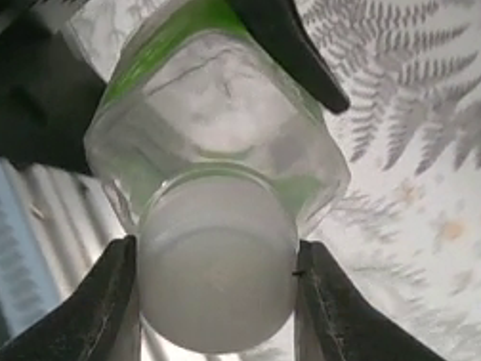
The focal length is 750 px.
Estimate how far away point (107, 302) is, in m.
0.107
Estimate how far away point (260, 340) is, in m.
0.145
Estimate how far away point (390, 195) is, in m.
0.422
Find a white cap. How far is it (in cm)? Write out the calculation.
Position in the image: (216, 239)
Edges: (217, 176), (217, 352)
Span in the image = 352 − 176 = 176 px
True span ≈ 3.4 cm
Distance = focal length × true span ÷ span in the image = 750 × 3.4 ÷ 176 = 14.5 cm
